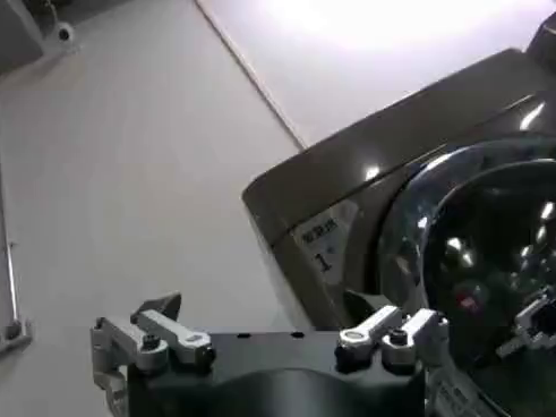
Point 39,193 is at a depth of 1.87 metres.
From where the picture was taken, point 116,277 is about 1.58 metres away.
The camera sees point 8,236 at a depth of 1.74 metres.
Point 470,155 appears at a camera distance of 0.67 metres.
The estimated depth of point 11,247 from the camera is 1.71 metres.
